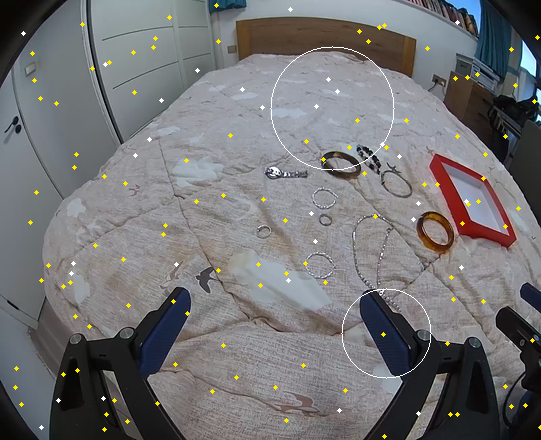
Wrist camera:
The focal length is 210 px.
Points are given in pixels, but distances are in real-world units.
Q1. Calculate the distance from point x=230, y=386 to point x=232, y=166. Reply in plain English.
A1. roughly 338 millimetres

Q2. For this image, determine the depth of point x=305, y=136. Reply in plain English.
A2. Estimated at 430 millimetres.

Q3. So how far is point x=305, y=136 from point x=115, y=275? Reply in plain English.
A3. About 456 millimetres apart.

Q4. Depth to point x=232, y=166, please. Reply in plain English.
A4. I'd estimate 364 millimetres.

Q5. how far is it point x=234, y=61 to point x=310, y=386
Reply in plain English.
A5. Approximately 2199 millimetres.

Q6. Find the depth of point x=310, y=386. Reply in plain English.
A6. Point x=310, y=386 sits about 143 millimetres away.

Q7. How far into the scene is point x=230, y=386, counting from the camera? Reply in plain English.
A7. Roughly 140 millimetres from the viewpoint.

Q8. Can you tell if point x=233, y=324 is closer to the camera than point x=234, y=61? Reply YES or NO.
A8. YES

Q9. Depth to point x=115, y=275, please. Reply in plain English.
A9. That's 243 millimetres.

